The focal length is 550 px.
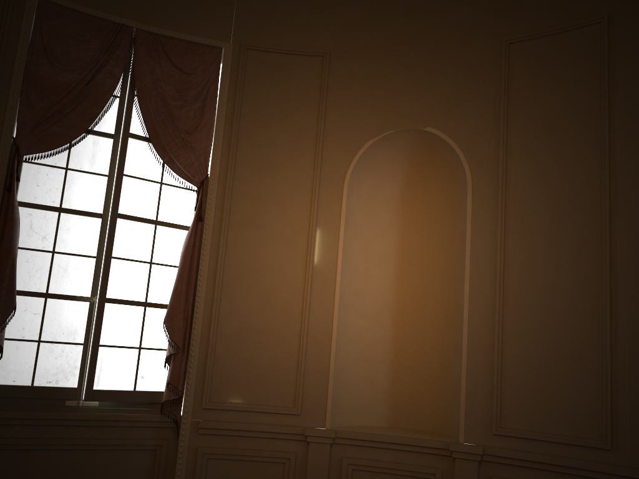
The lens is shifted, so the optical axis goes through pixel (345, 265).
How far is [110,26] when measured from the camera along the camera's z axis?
4104 mm

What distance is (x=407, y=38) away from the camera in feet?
14.3

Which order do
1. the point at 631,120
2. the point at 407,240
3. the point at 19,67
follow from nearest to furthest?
the point at 631,120, the point at 19,67, the point at 407,240

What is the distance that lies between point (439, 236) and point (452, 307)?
600mm

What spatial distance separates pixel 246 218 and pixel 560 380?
2.46 meters

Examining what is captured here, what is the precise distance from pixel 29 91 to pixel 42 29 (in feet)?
1.52

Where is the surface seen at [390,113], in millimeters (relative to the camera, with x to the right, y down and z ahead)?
(353, -1170, 4262)

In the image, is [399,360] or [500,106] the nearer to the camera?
[500,106]

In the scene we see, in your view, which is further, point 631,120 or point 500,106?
point 500,106

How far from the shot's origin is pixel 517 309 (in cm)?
370

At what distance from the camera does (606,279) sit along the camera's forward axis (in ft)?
11.2

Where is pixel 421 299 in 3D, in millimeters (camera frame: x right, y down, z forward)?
(608, 275, 4399)

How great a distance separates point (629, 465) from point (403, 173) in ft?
8.57

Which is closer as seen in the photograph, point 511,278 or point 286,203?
point 511,278

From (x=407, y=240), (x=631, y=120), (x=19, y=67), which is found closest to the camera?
(x=631, y=120)

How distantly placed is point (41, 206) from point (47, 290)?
61 centimetres

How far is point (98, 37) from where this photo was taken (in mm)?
4055

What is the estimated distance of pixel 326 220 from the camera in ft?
13.7

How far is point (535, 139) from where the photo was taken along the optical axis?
3843 millimetres

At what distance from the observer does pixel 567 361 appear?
3.48 meters

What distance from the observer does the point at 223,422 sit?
3881 mm

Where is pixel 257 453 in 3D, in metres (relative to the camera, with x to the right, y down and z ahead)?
(-0.62, 1.32, 3.88)

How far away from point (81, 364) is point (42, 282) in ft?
2.10
